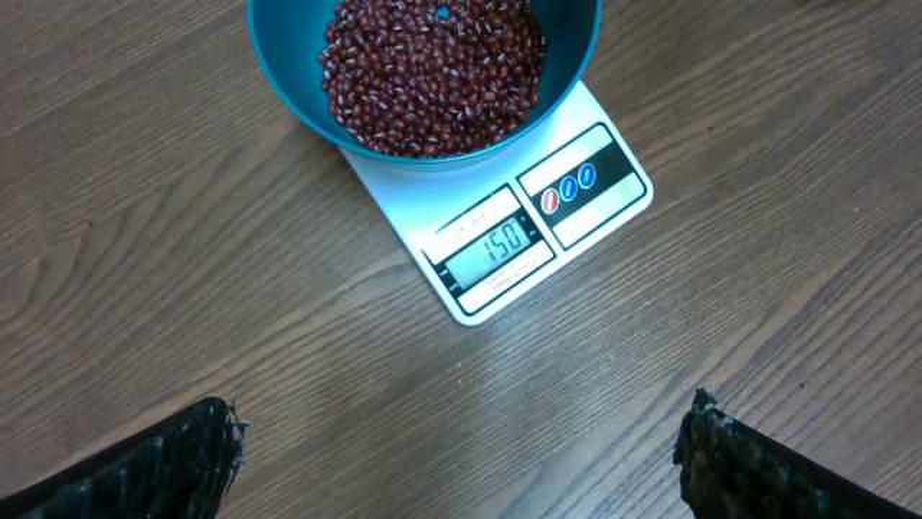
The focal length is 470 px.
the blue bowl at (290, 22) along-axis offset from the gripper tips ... 21 centimeters.
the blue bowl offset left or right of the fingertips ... Left 9 centimeters.
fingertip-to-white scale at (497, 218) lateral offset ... Right 2 centimeters.
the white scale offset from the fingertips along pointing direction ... 20 centimeters.
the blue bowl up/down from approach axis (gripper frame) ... Up 8 centimeters.
